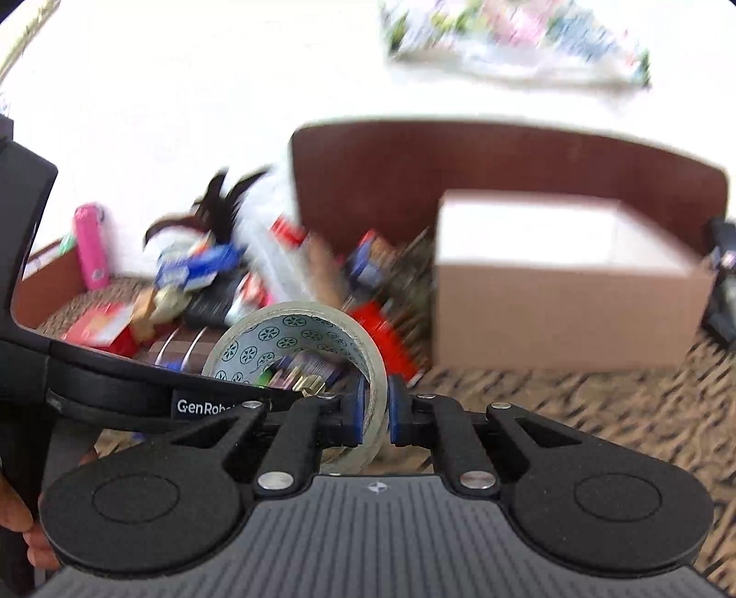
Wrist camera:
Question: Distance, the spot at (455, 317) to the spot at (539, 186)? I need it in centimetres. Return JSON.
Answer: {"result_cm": 32.3}

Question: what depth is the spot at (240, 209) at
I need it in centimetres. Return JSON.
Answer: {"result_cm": 56.6}

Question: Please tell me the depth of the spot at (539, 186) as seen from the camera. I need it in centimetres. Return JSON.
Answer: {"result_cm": 48.2}

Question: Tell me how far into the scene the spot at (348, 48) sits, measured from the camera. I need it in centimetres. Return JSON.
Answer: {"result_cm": 43.9}

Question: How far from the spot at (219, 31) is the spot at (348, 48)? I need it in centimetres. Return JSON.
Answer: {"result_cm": 25.0}

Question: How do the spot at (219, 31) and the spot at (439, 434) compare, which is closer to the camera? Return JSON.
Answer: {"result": "spot at (439, 434)"}

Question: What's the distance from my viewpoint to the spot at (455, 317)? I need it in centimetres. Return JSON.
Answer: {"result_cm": 30.3}

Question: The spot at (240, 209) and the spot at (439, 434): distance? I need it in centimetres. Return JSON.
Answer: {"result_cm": 58.6}

